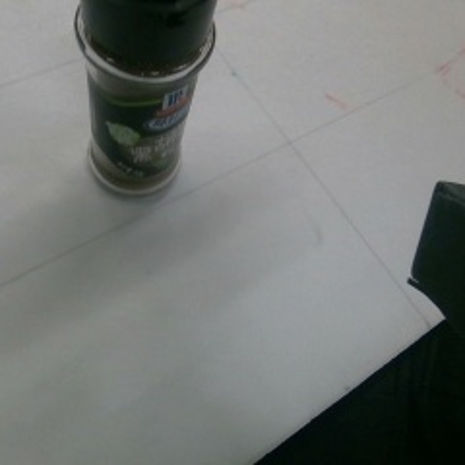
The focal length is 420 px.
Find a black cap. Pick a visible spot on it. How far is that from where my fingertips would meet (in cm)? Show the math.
Where the fingertips would meet: pixel (197, 214), depth ≈ 10.8 cm
Black cap: pixel (152, 33), depth ≈ 10.9 cm
Forward = object depth - fingertip depth = 10.9 - 10.8 = 0.1 cm
Right of the fingertips ≈ -1.2 cm
Down from the fingertips ≈ -4.7 cm
Distance = √(forward² + right² + down²) = √(0.1² + (-1.2)² + (-4.7)²) = 4.9 cm
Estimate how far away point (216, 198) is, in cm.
19.5
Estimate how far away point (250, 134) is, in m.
0.212
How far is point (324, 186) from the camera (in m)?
0.206
